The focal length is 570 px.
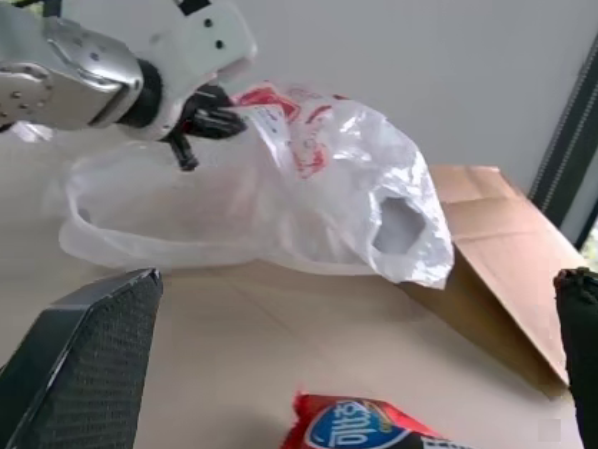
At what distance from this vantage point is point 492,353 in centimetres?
45.3

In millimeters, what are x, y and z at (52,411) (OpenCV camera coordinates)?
(-28, 21, 62)

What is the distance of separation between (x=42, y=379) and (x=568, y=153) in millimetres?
874

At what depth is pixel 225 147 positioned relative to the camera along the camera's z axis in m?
0.462

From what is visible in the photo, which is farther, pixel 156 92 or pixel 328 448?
pixel 156 92

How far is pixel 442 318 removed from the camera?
0.487 m

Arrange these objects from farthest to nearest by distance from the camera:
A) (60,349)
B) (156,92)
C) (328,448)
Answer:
1. (156,92)
2. (328,448)
3. (60,349)

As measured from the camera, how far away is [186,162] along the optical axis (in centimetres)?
43.9

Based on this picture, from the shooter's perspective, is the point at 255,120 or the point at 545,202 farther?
the point at 545,202

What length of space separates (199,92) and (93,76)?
10.4 centimetres

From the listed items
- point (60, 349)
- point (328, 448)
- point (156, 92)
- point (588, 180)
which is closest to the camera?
point (60, 349)

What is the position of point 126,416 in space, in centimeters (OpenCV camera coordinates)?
(-2.6, 3.0, 8.6)

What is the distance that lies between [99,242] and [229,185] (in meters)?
0.116

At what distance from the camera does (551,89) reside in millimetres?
825

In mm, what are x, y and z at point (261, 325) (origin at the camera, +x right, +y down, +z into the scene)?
(-28, 74, 414)

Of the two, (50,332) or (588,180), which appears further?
(588,180)

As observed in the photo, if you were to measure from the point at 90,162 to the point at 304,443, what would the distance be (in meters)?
0.292

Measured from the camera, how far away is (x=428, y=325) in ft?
1.547

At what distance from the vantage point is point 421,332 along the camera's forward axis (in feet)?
1.507

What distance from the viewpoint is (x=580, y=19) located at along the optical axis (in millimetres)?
791

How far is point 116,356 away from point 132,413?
0.013 metres

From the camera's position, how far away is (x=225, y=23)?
375 mm

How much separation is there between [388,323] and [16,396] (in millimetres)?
417
